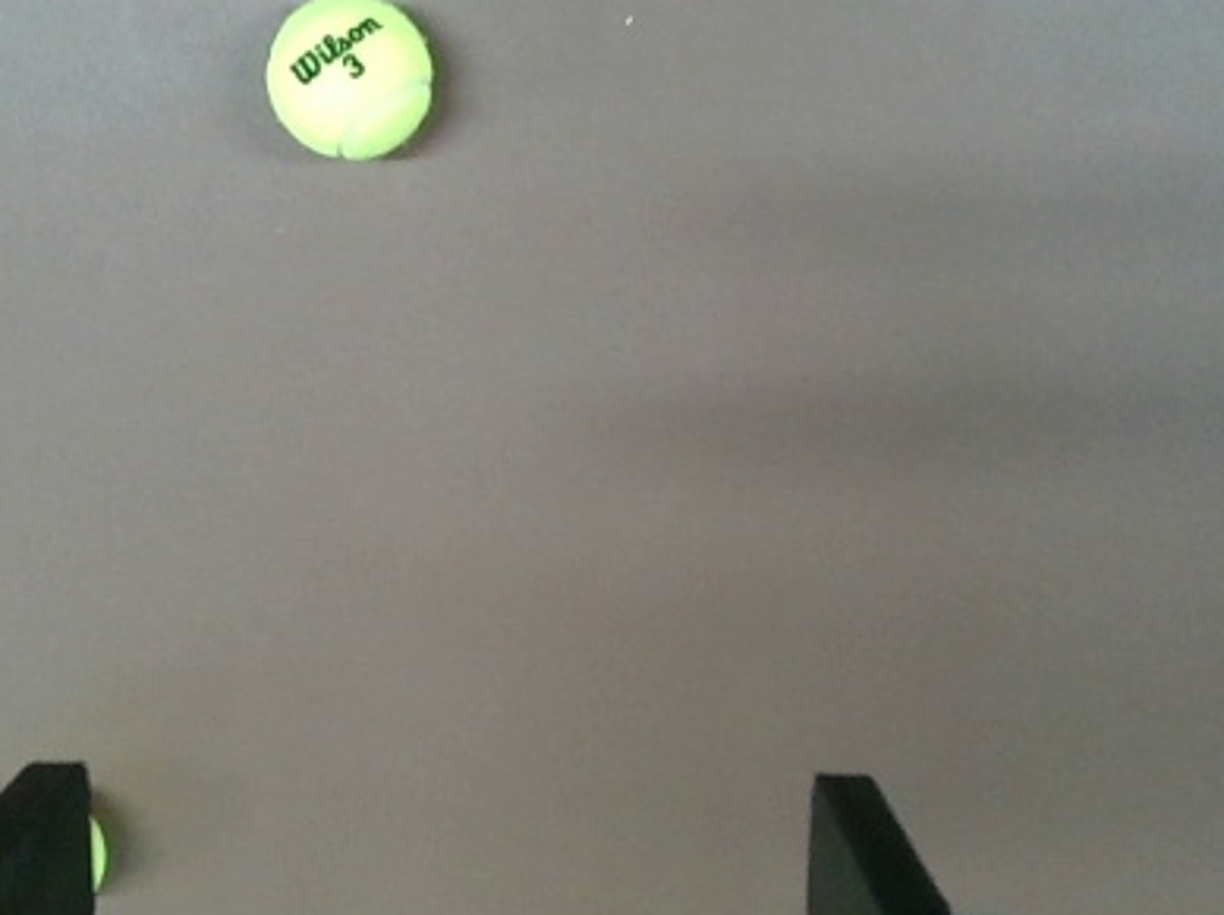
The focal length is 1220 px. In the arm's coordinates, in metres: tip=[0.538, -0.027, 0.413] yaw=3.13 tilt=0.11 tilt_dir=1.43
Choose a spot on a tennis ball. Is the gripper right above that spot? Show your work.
Tennis ball: at (347, 61)
Going straight down, the gripper lands at: (520, 336)
Offset right in the image ≈ -0.065 m
Offset up in the image ≈ 0.123 m
Image right, in the arm's axes = (cos(yaw), sin(yaw)) = (cos(3.13), sin(3.13)) = (-1.000, 0.012)
Image up, in the arm's axes = (-sin(yaw), cos(yaw)) = (-0.012, -1.000)
Move = offset right * image right + offset up * image up = -0.065 * (-1.000, 0.012) + 0.123 * (-0.012, -1.000) = (0.064, -0.124) m
Goal = tip + move = (0.538, -0.027) + (0.064, -0.124) = (0.602, -0.151) m
Length of the move = sqrt(0.064^2 + (-0.124)^2) = 0.140 m
Lined up (within 0.02 m)? 0.140 >= 0.02, so no
